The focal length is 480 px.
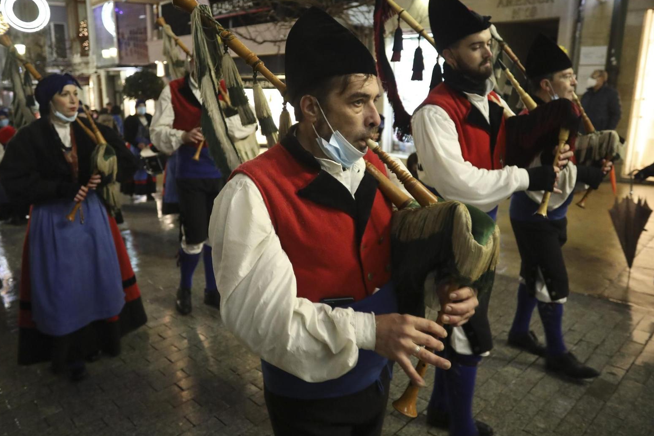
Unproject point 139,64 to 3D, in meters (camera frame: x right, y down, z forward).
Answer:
(-8.13, -6.64, 20.29)

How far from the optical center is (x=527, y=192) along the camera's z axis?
3016 millimetres

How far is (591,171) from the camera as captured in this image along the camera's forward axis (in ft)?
9.77

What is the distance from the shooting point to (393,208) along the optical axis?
5.40ft

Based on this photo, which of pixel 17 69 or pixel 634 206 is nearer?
pixel 17 69

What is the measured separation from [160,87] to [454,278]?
961cm

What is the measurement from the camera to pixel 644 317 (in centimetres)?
424

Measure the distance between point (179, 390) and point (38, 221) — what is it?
4.73 feet

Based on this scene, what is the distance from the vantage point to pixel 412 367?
1321mm

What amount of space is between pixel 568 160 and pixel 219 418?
2.49m

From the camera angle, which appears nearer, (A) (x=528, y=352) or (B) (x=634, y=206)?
(A) (x=528, y=352)

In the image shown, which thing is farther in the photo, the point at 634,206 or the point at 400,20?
the point at 634,206

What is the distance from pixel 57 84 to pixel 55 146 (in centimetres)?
40

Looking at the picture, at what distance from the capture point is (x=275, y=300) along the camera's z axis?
4.01 feet

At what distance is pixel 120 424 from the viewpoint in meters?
2.86

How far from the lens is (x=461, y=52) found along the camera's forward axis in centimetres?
243

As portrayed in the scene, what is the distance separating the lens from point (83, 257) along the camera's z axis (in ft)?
10.4

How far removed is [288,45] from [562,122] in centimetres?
165

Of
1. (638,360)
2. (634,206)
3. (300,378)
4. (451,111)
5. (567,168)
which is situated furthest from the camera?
(634,206)

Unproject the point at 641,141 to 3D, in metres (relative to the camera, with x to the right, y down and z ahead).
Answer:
(6.50, -1.59, 10.22)

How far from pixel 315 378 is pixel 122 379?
256cm

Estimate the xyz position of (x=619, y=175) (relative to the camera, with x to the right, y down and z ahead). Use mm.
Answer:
(5904, -876, 9997)

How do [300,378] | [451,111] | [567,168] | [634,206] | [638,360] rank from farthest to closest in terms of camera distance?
[634,206] → [638,360] → [567,168] → [451,111] → [300,378]
